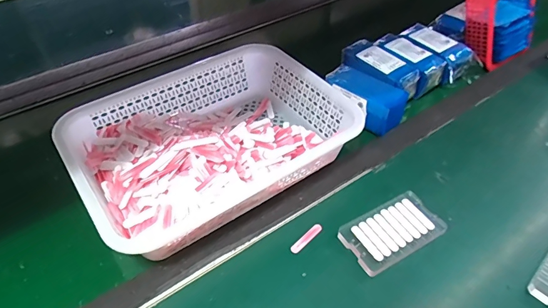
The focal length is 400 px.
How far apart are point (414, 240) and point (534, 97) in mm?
405

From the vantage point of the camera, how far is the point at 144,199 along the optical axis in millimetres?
476

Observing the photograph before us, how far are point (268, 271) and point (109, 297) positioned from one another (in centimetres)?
17.9

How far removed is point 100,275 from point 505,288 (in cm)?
46.8

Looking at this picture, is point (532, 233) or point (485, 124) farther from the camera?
point (485, 124)

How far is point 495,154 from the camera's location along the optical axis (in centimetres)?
59.6

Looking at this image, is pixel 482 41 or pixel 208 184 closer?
pixel 208 184

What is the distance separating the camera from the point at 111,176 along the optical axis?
1.657ft

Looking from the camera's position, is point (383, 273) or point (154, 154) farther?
point (154, 154)

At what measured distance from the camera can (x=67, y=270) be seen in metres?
0.465

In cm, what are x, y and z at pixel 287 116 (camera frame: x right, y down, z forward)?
(2.3, -6.2, 66.4)

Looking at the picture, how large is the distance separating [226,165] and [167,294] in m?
0.165

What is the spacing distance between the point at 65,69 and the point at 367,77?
551 mm

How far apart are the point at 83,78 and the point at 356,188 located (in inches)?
20.78

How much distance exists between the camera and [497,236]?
501 millimetres

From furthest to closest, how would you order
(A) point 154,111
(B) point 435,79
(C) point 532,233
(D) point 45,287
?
(B) point 435,79, (A) point 154,111, (C) point 532,233, (D) point 45,287

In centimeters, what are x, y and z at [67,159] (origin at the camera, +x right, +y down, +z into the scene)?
(-25.2, 0.7, 48.2)

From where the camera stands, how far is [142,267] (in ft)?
1.529

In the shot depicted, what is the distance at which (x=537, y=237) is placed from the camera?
502 mm

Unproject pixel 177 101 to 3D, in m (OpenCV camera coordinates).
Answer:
(-0.152, -0.082, 0.621)

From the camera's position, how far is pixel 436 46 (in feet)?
2.350

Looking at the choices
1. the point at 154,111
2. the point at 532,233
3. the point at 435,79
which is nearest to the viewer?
the point at 532,233

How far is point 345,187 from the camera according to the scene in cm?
54.5
